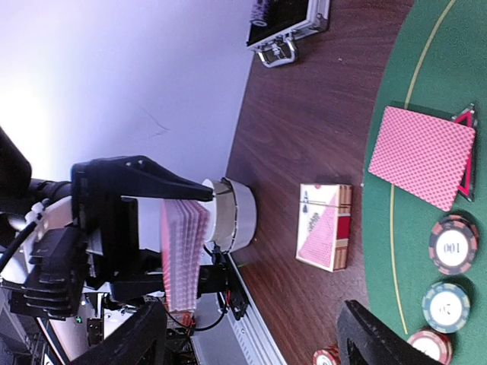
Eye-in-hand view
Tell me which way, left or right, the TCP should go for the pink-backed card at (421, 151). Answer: Right
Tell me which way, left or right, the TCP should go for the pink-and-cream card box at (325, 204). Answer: Right
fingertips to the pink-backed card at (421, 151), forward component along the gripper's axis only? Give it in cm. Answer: 10.3 centimetres
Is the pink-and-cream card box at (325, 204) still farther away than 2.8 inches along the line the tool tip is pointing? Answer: Yes
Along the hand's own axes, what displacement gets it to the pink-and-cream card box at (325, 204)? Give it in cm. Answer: 7.9 centimetres right, 4.2 centimetres down, 16.8 centimetres forward
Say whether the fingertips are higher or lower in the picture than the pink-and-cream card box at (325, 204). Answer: Lower
